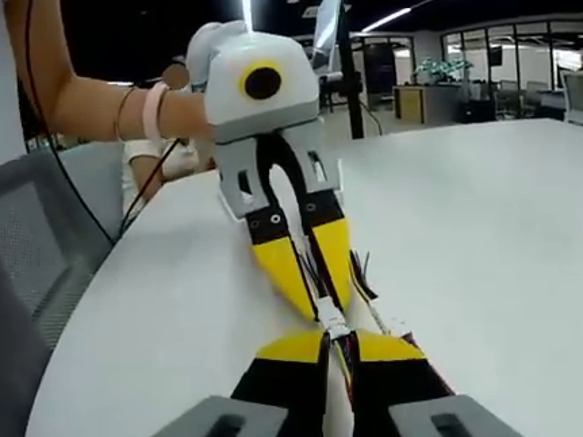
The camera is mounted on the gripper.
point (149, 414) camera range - 0.115 m
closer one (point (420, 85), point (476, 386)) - point (476, 386)
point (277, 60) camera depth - 0.152 m
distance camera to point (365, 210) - 0.287 m
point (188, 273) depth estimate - 0.240 m
